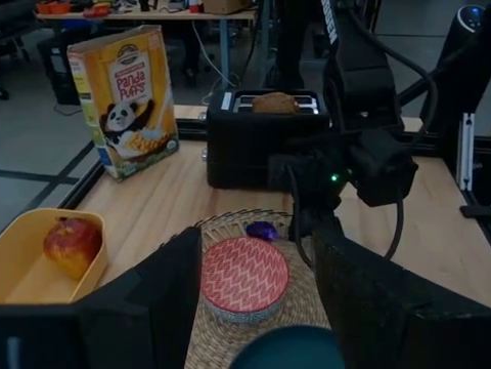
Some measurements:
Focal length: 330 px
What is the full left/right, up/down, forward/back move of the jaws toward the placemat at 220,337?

Shift 1.0in to the left, 10.5in down and 9.2in forward.

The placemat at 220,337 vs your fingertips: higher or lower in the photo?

In the photo, the placemat at 220,337 appears lower than the fingertips.

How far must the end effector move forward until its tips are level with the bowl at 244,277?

Approximately 10.2in.

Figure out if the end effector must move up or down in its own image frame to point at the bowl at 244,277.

Down, as the camera sees it.

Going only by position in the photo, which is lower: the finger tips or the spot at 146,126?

The finger tips are lower in the photo.

